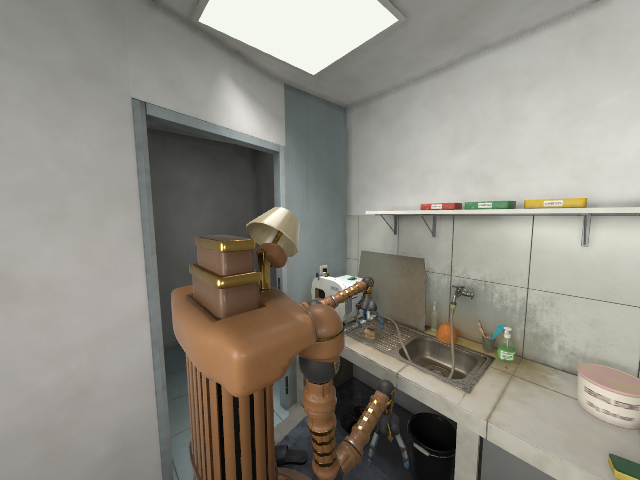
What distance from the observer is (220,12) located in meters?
1.15

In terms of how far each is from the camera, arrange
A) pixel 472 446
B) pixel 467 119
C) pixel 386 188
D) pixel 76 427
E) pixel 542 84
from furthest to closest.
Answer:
pixel 386 188 > pixel 467 119 > pixel 542 84 > pixel 472 446 > pixel 76 427

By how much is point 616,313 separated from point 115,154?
2281 millimetres

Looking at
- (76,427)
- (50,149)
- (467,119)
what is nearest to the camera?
(50,149)

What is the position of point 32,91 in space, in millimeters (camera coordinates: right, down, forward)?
(-917, -473, 803)

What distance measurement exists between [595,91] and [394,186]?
3.556 feet

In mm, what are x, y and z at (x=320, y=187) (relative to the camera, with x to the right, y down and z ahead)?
(4, -439, 2103)

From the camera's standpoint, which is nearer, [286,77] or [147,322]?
[147,322]

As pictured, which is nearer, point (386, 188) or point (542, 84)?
point (542, 84)

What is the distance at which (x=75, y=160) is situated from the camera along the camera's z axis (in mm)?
903

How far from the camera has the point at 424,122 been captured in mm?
1741

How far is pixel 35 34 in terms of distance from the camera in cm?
80.4

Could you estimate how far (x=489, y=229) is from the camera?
1.49m

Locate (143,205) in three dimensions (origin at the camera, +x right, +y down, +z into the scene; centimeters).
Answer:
(-78.5, -15.3, 111.9)

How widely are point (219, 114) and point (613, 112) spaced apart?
188.3 centimetres

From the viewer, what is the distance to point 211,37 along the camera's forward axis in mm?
1332

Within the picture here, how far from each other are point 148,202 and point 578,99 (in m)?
2.06

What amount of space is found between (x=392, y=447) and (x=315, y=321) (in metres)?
1.60

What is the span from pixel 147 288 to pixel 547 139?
208.2 centimetres

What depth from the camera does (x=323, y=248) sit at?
2.18 m

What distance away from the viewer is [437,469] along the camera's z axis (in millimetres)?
1413

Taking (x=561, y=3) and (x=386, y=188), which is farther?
(x=386, y=188)

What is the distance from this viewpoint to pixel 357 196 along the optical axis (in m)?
2.23
